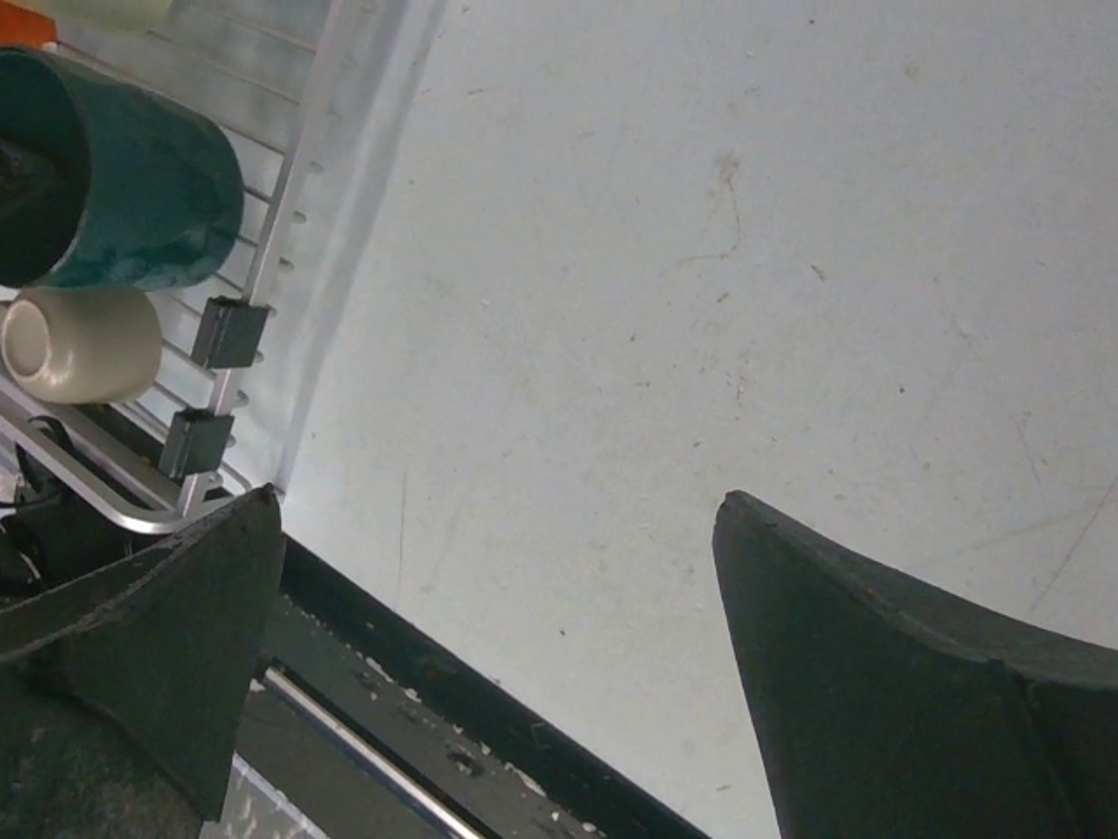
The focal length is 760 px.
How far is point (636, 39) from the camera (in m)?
0.314
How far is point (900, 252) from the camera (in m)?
0.280
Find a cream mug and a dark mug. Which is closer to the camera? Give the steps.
Cream mug: at (79, 336), depth ≈ 36.2 cm
Dark mug: at (135, 222), depth ≈ 30.6 cm
Compare the depths: 30.6 < 36.2
Closer to the camera: dark mug
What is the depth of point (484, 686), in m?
0.388
